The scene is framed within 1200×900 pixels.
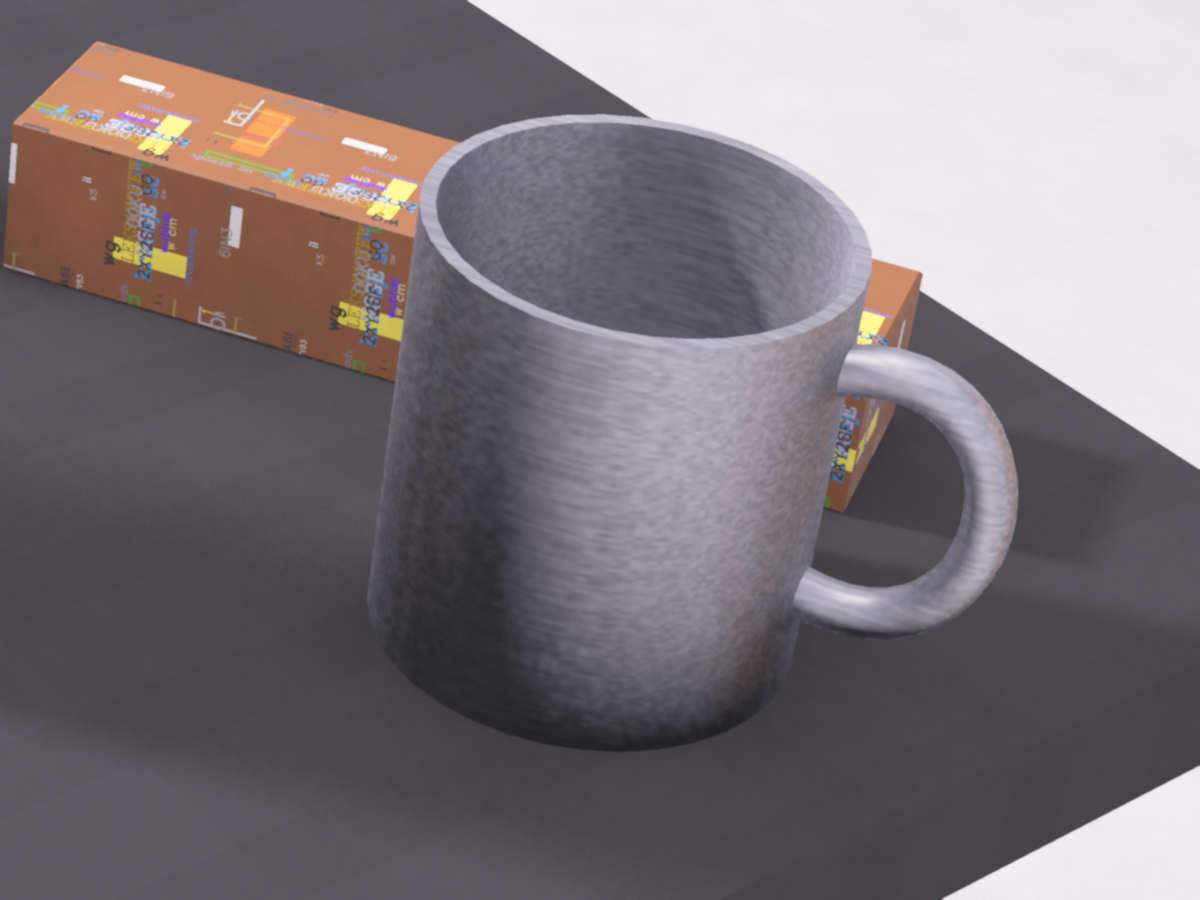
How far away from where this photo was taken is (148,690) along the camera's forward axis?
73.4 cm

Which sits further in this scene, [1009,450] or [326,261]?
[326,261]

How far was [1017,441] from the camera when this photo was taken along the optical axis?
851mm

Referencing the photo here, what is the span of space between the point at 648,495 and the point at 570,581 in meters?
0.024

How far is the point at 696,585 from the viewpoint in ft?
2.364

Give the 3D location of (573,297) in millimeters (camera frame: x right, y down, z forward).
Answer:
(-5, -30, 777)

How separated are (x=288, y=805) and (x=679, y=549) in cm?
8.5

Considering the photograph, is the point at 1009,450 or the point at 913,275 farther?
the point at 913,275

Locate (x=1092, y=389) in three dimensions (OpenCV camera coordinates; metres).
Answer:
(0.330, -0.041, 2.631)

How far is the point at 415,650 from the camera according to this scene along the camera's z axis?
74.3 centimetres

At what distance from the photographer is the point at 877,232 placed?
2.771 metres

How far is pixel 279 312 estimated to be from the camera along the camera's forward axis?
835 millimetres

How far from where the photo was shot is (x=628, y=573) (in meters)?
0.715

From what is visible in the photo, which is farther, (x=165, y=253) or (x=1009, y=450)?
(x=165, y=253)

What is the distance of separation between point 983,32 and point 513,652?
2384 mm

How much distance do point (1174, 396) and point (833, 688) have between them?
6.253ft

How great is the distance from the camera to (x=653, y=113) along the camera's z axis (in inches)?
113.14

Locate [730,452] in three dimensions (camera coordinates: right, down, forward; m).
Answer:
(0.023, 0.000, 0.706)

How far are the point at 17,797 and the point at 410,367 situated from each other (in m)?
0.106

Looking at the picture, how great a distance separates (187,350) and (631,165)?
12.4 centimetres

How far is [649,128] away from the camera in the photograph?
757 mm
